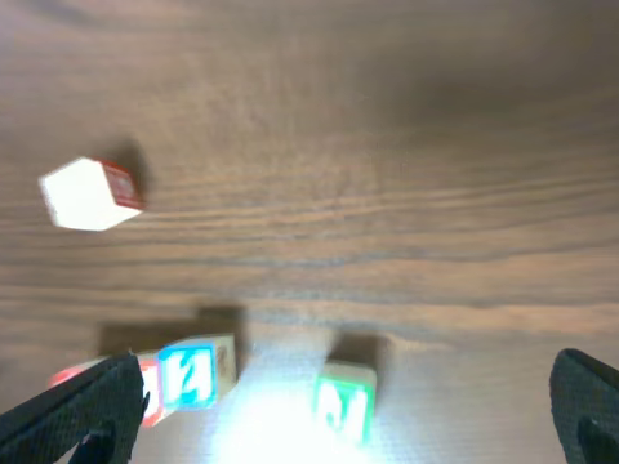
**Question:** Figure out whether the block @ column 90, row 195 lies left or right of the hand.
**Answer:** left

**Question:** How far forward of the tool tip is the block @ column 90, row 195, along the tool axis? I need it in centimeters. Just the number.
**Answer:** 14.4

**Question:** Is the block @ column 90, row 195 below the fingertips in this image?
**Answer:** no

